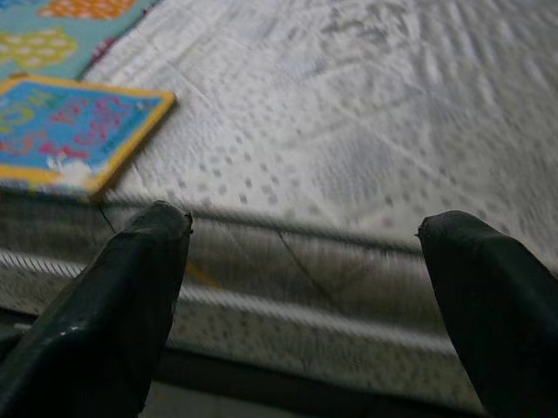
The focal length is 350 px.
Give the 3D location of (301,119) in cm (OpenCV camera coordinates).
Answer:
(2.1, -8.2, 34.2)

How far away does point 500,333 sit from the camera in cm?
6.7

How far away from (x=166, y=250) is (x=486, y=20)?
0.622 metres

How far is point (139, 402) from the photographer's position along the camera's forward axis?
0.229ft

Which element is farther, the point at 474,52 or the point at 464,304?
the point at 474,52

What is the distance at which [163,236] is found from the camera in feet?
0.256

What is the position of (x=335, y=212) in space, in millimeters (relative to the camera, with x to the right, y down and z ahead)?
(41, 5, 260)

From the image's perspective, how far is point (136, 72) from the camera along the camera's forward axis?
1.351 feet

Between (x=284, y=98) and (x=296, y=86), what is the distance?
30mm

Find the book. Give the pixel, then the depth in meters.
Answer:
(71, 131), 0.315 meters

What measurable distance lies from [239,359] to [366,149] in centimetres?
25.0

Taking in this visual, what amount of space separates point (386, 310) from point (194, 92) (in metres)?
0.286

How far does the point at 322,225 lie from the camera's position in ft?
0.824

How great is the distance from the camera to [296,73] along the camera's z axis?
1.334ft

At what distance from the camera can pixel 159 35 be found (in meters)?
0.484

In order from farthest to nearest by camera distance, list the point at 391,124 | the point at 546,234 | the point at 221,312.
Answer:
the point at 391,124 → the point at 221,312 → the point at 546,234

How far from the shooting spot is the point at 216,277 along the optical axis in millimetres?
270

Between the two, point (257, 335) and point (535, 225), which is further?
point (257, 335)
